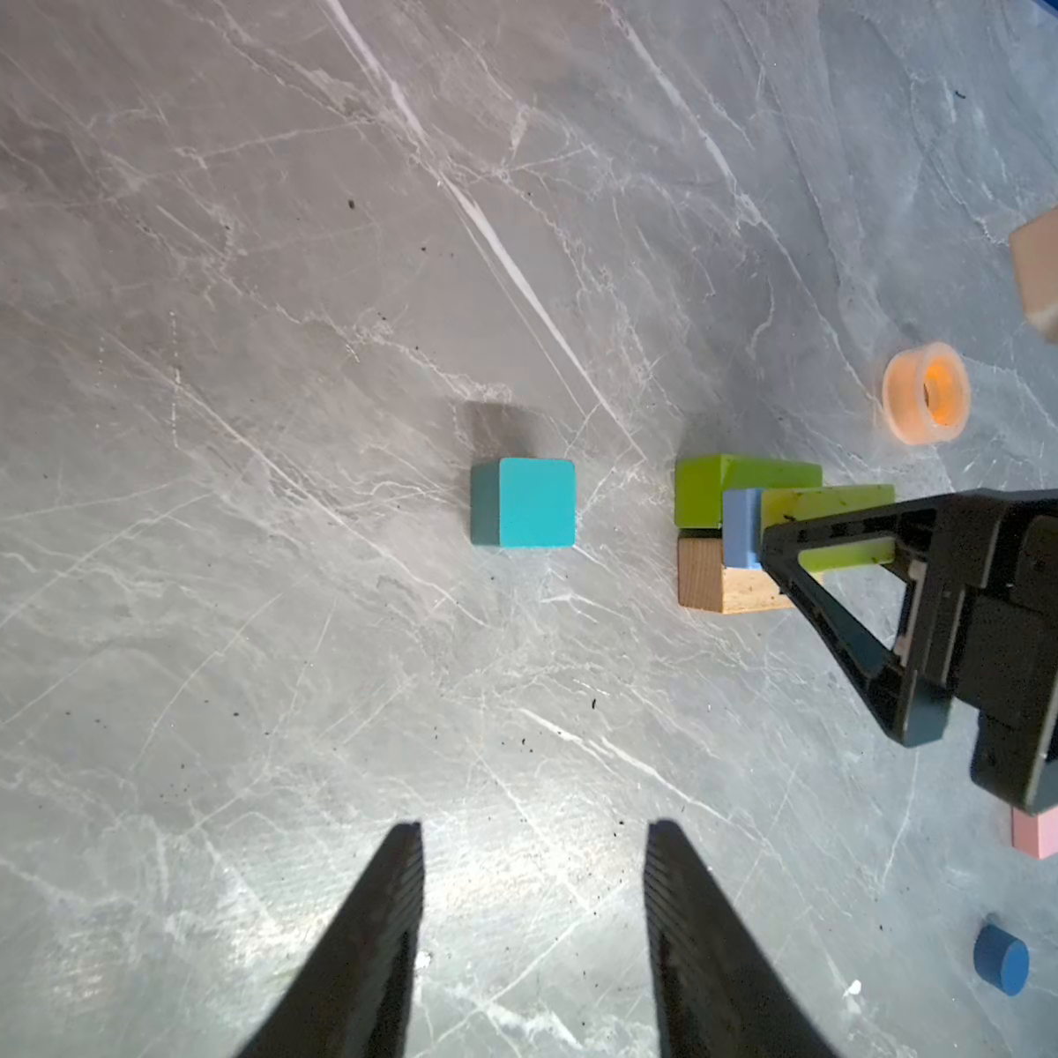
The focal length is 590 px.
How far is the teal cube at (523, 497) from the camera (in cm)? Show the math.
True span ~ 3.0 cm
Edge pixels: (523, 458), (523, 548)
Span in pixels = 548 - 458 = 90 px
Distance = focal length * true span / span in pixels = 590 * 3.0 / 90 = 19.7 cm
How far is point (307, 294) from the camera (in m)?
0.21
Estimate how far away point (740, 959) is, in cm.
6.6
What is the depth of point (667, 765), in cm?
26.9
